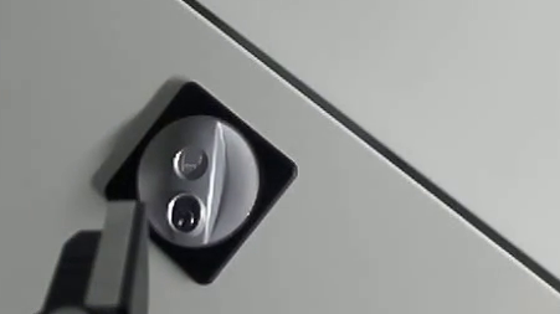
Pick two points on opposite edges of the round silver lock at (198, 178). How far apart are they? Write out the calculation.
Real span: about 7.8 cm
Endpoints: (174, 121), (223, 239)
Span in the image = sqrt((223 - 174)^2 + (239 - 121)^2) = 128 px
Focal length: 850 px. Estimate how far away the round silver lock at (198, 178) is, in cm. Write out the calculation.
Depth = focal length * real span / span in the image = 850 * 7.8 / 128 = 51.8 cm
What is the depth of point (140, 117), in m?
0.54
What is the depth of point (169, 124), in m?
0.52
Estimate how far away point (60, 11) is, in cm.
56.5
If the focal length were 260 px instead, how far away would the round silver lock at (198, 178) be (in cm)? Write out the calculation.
Depth = focal length * real span / span in the image = 260 * 7.8 / 128 = 15.8 cm
